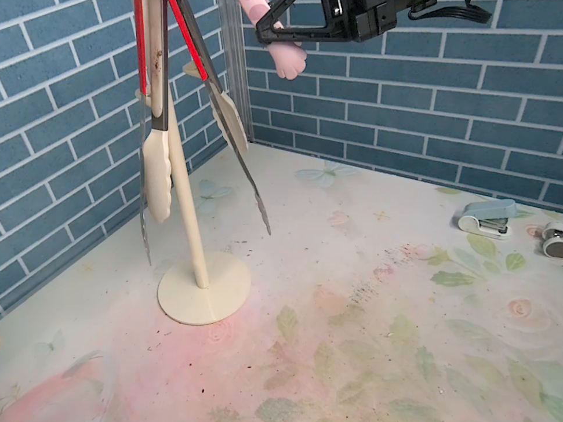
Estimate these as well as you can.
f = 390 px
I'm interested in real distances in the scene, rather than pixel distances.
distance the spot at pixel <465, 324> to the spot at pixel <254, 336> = 0.256 metres
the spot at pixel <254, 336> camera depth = 0.493 metres
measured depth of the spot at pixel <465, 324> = 0.505 metres
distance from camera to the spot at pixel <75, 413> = 0.413 metres
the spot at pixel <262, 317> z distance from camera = 0.517 metres
